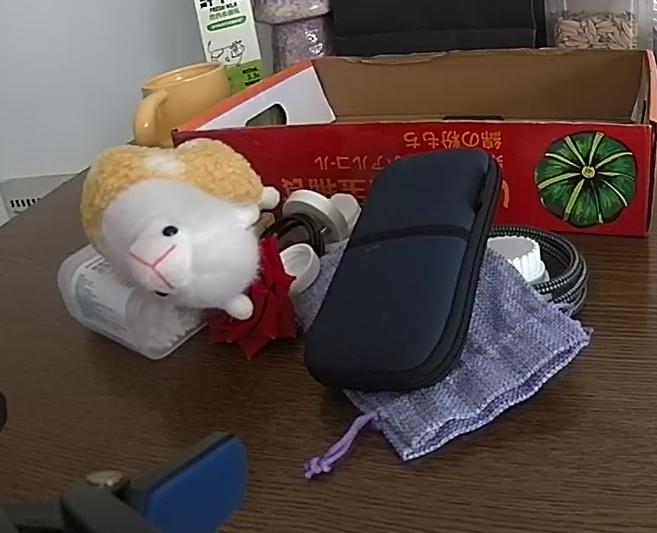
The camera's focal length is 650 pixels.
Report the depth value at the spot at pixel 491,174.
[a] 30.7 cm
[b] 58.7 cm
a
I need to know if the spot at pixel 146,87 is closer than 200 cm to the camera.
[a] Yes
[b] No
a
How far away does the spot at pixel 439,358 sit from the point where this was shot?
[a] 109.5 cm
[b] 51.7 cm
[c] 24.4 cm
c
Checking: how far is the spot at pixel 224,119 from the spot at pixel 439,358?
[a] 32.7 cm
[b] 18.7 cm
a
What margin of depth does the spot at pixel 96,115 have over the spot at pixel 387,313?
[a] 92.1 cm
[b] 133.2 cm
a
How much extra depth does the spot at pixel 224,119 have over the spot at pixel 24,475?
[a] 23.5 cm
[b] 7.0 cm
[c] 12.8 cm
a
